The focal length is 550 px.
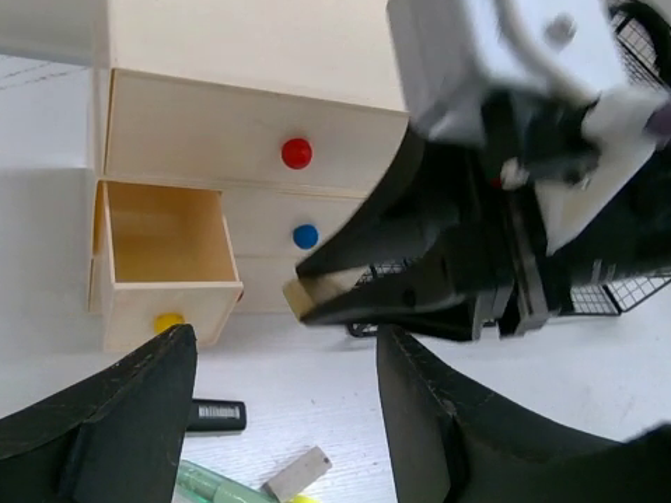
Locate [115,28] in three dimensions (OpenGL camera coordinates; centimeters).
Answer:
(-11.5, 11.7, -28.4)

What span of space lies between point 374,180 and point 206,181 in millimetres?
117

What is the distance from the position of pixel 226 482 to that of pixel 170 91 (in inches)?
10.63

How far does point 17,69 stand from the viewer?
0.564m

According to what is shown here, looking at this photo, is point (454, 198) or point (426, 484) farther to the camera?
point (454, 198)

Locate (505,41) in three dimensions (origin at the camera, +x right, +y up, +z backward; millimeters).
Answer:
(33, 41, -110)

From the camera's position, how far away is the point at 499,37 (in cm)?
11.0

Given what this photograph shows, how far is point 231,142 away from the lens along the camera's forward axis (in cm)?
32.5

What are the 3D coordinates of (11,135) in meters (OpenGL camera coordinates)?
(-0.311, 0.112, -0.510)

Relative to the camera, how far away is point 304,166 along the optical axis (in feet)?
1.133

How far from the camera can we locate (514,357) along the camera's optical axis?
1.954 feet

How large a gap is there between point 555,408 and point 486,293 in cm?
47.7

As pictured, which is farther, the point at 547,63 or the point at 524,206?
the point at 524,206

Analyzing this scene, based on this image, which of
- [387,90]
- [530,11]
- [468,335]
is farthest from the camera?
[387,90]

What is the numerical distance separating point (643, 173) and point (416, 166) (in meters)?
0.069

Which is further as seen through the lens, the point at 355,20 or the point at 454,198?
the point at 355,20

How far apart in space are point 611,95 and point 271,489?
1.225ft

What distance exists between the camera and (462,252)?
16.4 centimetres

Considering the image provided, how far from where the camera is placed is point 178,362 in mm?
128

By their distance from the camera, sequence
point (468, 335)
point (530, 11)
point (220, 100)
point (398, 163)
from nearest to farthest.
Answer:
1. point (530, 11)
2. point (398, 163)
3. point (468, 335)
4. point (220, 100)

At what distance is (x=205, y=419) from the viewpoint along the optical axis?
1.335 ft

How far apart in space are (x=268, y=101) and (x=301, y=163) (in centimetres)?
4.7

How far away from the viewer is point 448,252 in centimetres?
16.6
